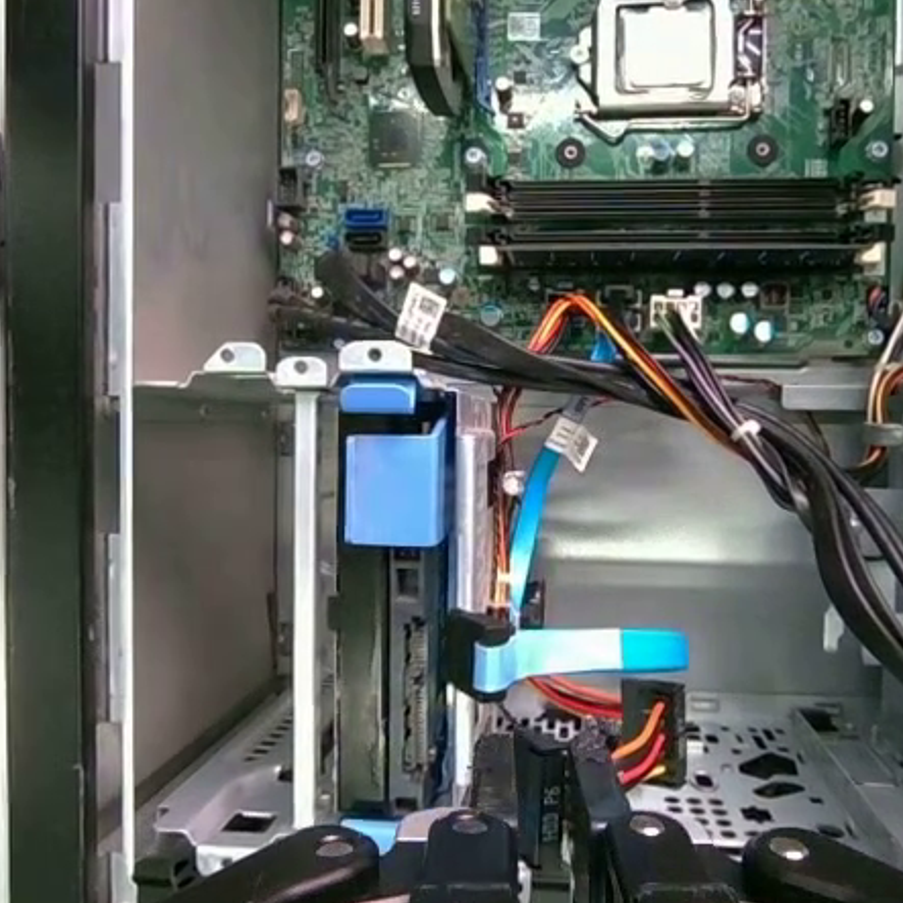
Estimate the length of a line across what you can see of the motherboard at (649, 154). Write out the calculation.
Physical size ≈ 24.0 cm
Edge pixels: (282, 151), (892, 157)
Apparent size = √((892 − 282)² + (157 − 151)²) = 610 px
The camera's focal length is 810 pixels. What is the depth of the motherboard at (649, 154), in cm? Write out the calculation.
Depth = focal length × physical size ÷ apparent size = 810 × 24.0 ÷ 610 = 31.9 cm
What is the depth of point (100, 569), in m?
0.185
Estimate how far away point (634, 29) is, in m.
0.312
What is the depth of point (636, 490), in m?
0.340
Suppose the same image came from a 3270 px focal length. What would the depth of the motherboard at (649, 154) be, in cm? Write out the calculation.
Depth = focal length × physical size ÷ apparent size = 3270 × 24.0 ÷ 610 = 128.7 cm
